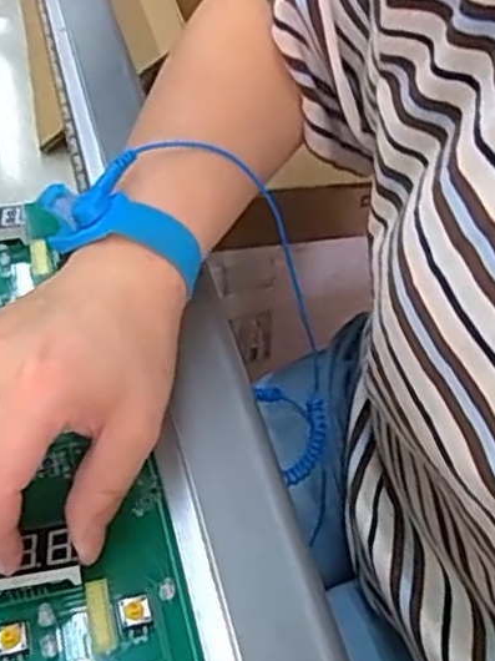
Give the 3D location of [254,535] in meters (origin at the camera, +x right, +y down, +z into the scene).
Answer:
(0.003, 0.078, 0.302)

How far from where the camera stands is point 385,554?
37.3 cm

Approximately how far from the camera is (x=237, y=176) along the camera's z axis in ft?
1.192

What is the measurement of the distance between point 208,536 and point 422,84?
184 millimetres

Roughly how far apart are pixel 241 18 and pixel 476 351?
0.701 feet

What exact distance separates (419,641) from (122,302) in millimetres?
189

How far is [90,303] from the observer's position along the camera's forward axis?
292 mm

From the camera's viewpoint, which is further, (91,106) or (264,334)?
(264,334)

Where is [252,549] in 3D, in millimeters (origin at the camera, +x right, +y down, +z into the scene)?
(2, 82, 298)

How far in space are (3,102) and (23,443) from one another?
1.815 feet

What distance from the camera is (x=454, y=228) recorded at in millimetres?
269

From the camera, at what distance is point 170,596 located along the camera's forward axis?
29.2 cm

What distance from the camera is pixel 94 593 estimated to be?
0.291 meters

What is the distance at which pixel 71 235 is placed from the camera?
1.073 feet

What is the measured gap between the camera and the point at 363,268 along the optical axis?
86.9cm

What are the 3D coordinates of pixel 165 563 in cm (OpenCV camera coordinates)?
(-3.1, 8.9, 30.1)

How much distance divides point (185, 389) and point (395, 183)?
11.9 centimetres

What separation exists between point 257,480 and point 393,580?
0.094 m

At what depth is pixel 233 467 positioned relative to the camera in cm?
31.9
